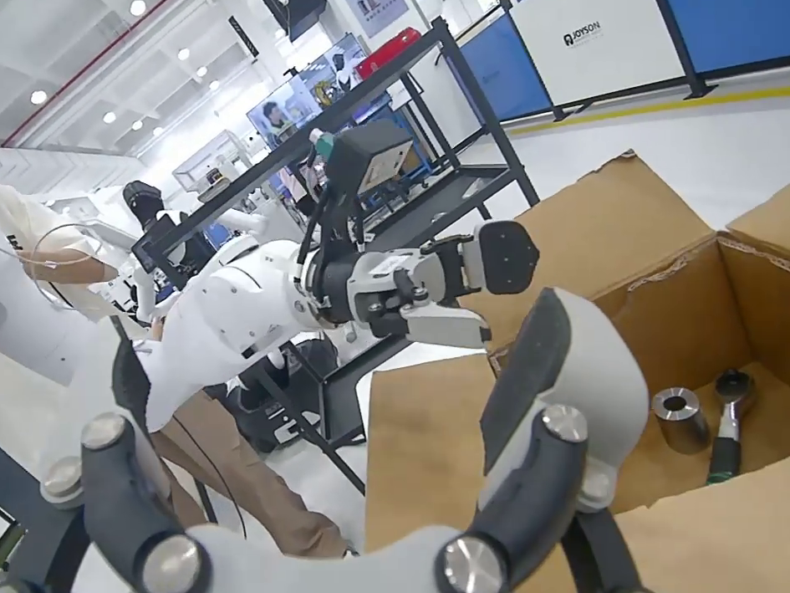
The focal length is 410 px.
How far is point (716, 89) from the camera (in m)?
2.131
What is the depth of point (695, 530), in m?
0.208
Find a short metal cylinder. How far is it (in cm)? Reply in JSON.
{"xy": [680, 419], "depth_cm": 35.4}
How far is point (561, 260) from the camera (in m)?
0.416
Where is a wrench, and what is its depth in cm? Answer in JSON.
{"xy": [730, 427], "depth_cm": 34.4}
